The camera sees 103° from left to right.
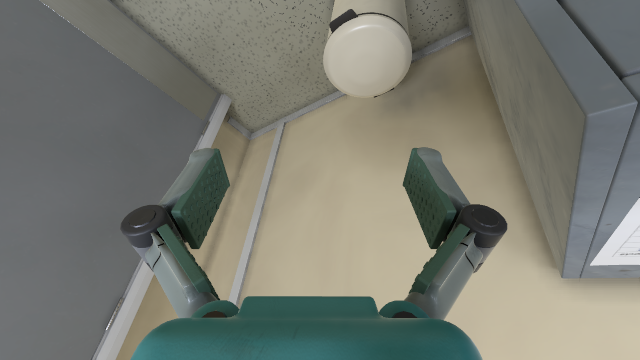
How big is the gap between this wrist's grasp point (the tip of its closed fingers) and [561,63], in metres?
0.21

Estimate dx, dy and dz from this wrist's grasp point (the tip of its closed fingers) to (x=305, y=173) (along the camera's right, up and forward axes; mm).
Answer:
(-60, 21, 960)

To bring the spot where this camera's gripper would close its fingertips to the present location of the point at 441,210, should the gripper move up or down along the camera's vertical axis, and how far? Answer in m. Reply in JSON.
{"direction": "down", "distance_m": 0.019}

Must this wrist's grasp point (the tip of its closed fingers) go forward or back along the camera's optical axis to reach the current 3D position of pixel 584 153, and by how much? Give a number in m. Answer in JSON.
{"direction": "forward", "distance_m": 0.061}

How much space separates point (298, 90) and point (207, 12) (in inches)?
19.07

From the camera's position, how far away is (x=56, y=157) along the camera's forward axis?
78.0cm

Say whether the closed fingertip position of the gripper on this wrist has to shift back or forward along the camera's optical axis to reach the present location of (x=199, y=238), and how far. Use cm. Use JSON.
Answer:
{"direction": "back", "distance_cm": 2.8}

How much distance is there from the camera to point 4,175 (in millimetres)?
689

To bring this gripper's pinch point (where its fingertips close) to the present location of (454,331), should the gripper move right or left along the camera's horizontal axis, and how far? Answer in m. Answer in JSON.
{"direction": "right", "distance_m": 0.029}

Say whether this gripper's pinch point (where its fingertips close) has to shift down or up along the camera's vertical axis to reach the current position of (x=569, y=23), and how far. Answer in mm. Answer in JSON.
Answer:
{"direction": "up", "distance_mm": 122}

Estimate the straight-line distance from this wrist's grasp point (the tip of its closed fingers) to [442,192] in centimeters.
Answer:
6.3

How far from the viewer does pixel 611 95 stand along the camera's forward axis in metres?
0.17

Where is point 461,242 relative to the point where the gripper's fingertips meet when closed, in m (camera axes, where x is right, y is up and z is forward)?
(0.049, -0.028, -0.052)

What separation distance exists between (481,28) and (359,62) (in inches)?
11.33

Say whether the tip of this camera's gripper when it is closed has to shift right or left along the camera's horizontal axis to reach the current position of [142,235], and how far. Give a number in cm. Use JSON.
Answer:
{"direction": "left", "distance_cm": 5.8}

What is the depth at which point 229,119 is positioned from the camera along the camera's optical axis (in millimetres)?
1484

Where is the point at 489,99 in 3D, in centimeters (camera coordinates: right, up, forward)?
(50.1, 23.8, 75.3)

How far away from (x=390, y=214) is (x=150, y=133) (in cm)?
97.1

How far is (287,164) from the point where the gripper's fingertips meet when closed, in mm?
1090

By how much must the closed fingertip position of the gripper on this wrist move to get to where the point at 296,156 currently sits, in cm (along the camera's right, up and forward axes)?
(-10.9, 10.4, 106.6)
